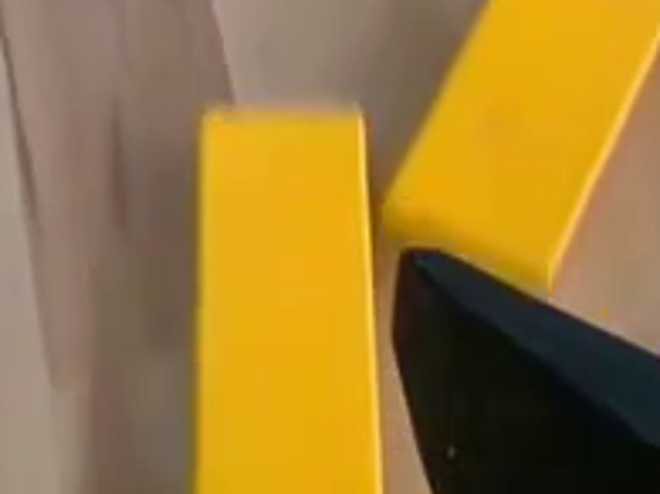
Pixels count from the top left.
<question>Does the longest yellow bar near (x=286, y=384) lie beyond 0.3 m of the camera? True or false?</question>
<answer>False.</answer>
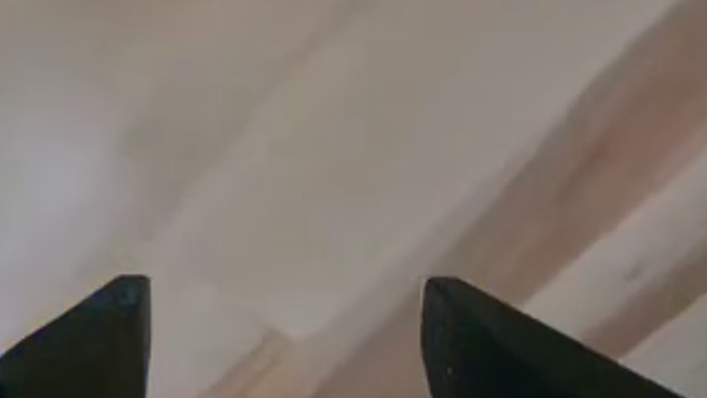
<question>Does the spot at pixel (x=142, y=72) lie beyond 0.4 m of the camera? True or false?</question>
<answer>False.</answer>
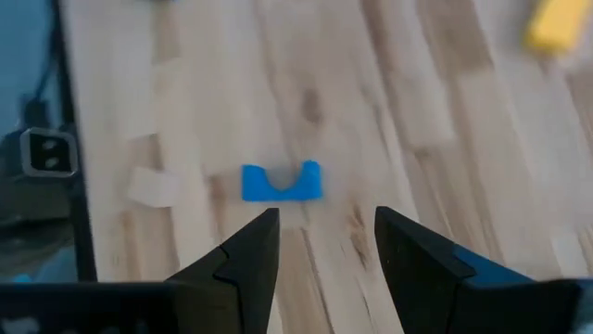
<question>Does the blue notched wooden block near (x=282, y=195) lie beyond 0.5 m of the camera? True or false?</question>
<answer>False.</answer>
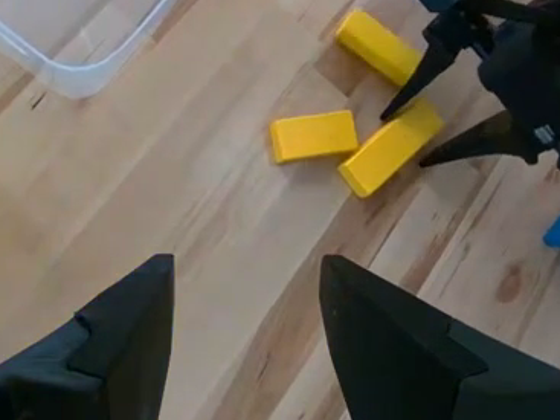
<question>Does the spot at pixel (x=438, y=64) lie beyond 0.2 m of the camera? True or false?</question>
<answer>True.</answer>
